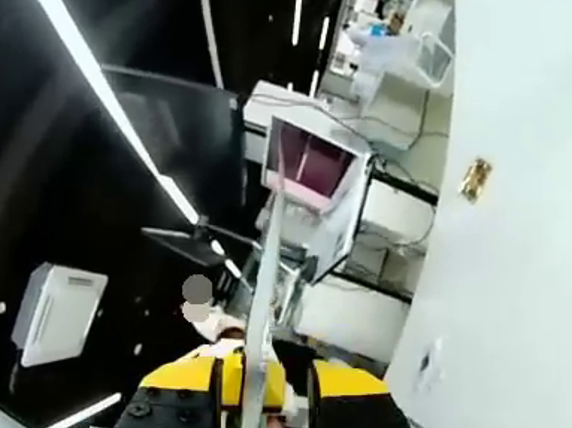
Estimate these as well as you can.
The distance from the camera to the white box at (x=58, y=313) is two hundred ten centimetres.
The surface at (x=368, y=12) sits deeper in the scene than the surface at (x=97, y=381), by one hundred thirty-one centimetres.
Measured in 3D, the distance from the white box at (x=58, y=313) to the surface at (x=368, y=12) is six hundred twelve centimetres.
